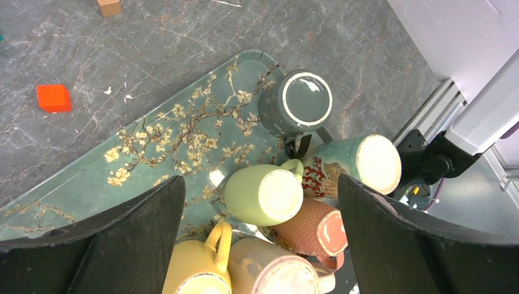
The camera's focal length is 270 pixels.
Operator: Is the teal coral-print mug at pixel (363, 157) closest to the left or right edge of the photo?
Robot: right
Operator: Scanning the image like a line of Arabic text, which would you come to first, the green mug at pixel (264, 189) or the teal coral-print mug at pixel (363, 157)?
Robot: the teal coral-print mug
